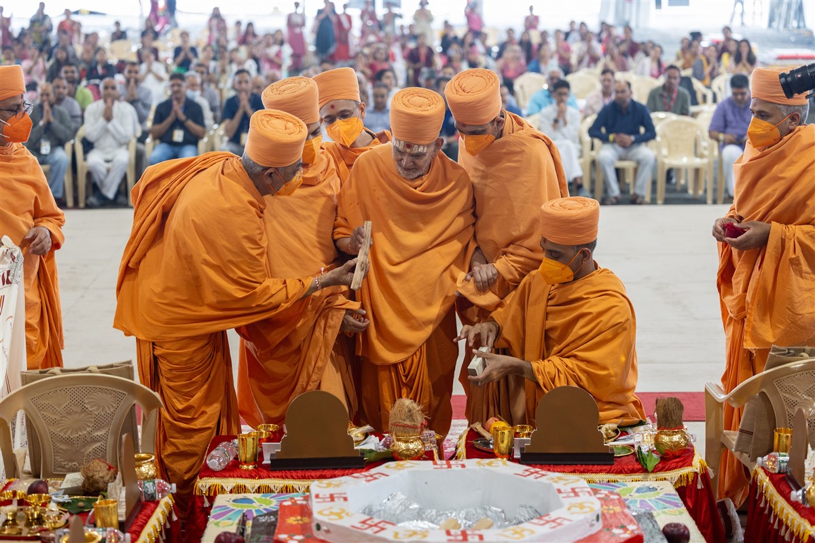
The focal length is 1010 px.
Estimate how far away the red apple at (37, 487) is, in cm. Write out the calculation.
Opposite edges: (27, 488), (49, 488)
Actual size: about 8.0 cm
Size in the image = 49 - 27 = 22 px
Depth = focal length * actual size / size in the image = 1010 * 8.0 / 22 = 367.3 cm
